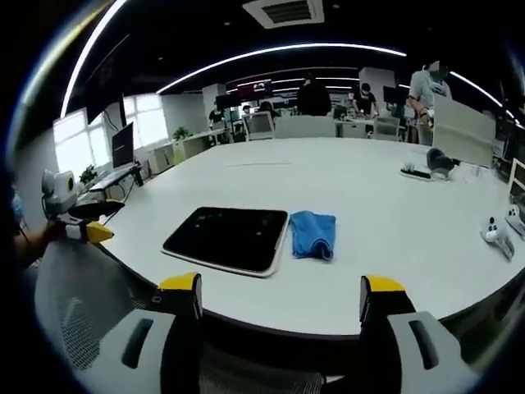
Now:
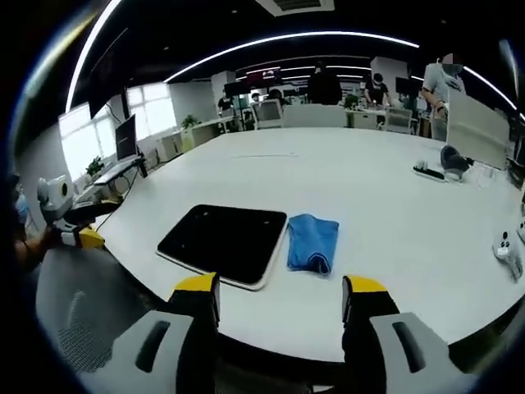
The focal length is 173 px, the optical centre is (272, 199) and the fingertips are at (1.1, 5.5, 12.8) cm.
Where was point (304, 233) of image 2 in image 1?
[305, 226]
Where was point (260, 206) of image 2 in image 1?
[261, 206]
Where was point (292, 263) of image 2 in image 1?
[297, 251]
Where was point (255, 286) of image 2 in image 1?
[264, 273]
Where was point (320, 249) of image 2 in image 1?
[321, 237]
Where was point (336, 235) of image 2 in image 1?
[334, 228]
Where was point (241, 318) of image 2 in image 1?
[253, 303]
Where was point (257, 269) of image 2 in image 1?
[265, 259]
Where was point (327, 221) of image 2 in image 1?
[325, 215]
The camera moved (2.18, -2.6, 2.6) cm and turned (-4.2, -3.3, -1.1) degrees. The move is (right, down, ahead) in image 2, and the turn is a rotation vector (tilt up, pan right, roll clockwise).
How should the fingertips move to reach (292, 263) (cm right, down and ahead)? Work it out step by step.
Same point in image 1: (297, 251)
Lens distortion: small
Corrected for the turn = (297, 251) rotated by (4.2, 3.3, 1.1) degrees = (306, 238)
Shift in y = 238 - 263 = -25 px
Pixels from centre = 238 - 199 = 39 px
Depth = (focal length × move down - pixels from centre × move ahead) / shift = (173 × (-2.6) - 39 × 2.6) / (-25) = (-449.8 - 101.4) / (-25) = -551.2 / (-25) = 22.0 cm
Right of the camera ≈ 2.7 cm
Down from the camera ≈ 8.6 cm
Offset = (right, down, depth) - fingertips = (2.7, 8.6, 22.0) - (1.1, 5.5, 12.8) = (1.6, 3.1, 9.2) cm
Between the fingers? no
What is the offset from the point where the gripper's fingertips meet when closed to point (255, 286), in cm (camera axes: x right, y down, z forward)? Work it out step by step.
Same point in image 1: (264, 273)
Lens distortion: too large to triangulate
Depth by eye ≈ 19.5 cm
Right of the camera ≈ -2.1 cm
Down from the camera ≈ 10.9 cm
Offset = (right, down, depth) - fingertips = (-2.1, 10.9, 19.5) - (1.1, 5.5, 12.8) = (-3.2, 5.4, 6.7) cm
Between the fingers? no
